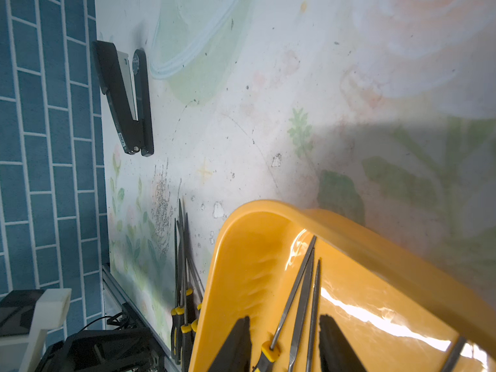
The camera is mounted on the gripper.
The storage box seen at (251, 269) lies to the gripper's left.
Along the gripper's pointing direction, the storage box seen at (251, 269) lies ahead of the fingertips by 6.7 centimeters.
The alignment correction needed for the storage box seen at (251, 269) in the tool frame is 2.1 centimeters left and 3.2 centimeters down.
